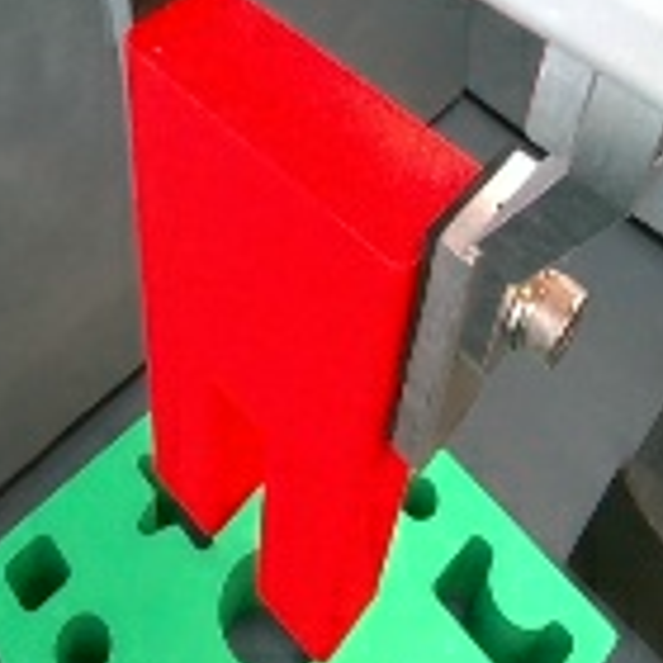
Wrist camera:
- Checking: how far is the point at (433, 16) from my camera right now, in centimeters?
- About 67.9 centimetres
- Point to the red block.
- (267, 272)
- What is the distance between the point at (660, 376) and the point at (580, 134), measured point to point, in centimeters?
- About 47.7 centimetres
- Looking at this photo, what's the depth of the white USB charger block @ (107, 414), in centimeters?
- Can't see any white USB charger block
